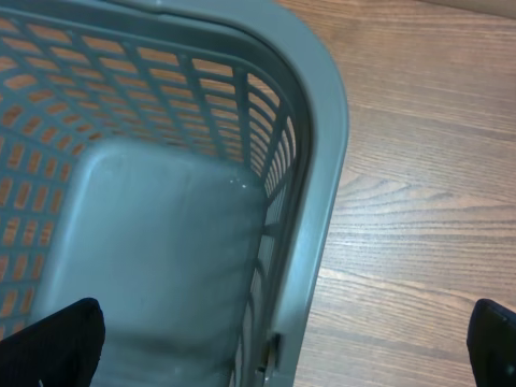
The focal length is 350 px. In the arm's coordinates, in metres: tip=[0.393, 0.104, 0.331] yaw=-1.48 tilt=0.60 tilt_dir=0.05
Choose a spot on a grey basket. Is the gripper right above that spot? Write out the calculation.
Grey basket: pixel (141, 117)
Spot straight below the gripper: (275, 294)
Offset right in the image: about -0.126 m
Offset up in the image: about 0.139 m
Image right, in the arm's axes = (cos(yaw), sin(yaw)) = (cos(-1.48), sin(-1.48)) = (0.091, -0.996)
Image up, in the arm's axes = (-sin(yaw), cos(yaw)) = (0.996, 0.091)
Move = offset right * image right + offset up * image up = -0.126 * (0.091, -0.996) + 0.139 * (0.996, 0.091) = (0.127, 0.138) m
Goal = tip + move = (0.393, 0.104) + (0.127, 0.138) = (0.520, 0.242) m
Distance to move = sqrt(0.127^2 + 0.138^2) = 0.188 m
Lined up (within 0.02 m)? 0.188 >= 0.02, so no
